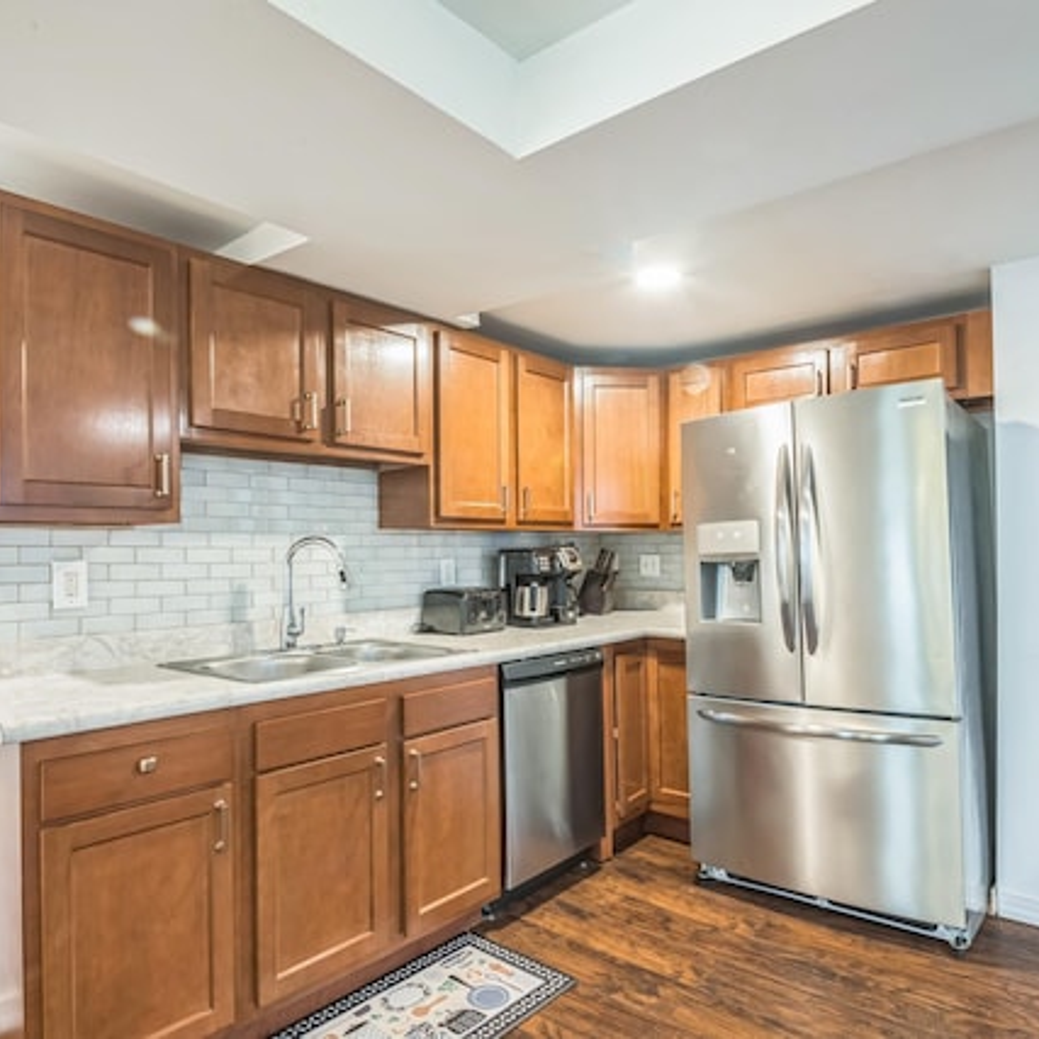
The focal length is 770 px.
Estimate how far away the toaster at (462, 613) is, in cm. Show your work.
Edges: (419, 611), (506, 611)
Real size: about 35.6 cm
Size in the image = 506 - 419 = 87 px
Distance = focal length * real size / size in the image = 770 * 35.6 / 87 = 315.1 cm
